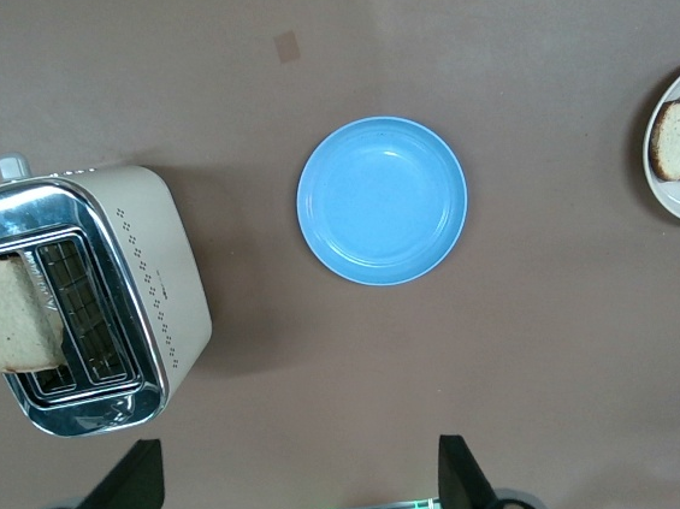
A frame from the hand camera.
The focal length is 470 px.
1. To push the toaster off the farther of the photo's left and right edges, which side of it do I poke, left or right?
Left
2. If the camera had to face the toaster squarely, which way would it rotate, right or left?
Left
